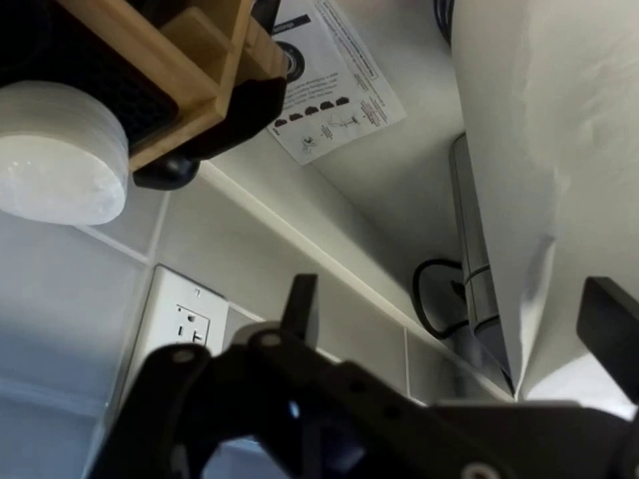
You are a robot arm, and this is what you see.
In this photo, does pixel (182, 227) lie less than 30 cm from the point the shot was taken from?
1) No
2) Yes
1)
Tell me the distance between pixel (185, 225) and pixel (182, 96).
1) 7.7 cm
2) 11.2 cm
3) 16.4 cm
3)
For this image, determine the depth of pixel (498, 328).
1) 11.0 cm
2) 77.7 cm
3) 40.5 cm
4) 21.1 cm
3)
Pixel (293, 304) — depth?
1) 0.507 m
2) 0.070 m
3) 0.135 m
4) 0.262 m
3)
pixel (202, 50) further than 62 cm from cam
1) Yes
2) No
2)
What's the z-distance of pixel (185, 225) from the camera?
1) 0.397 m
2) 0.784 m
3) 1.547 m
1)
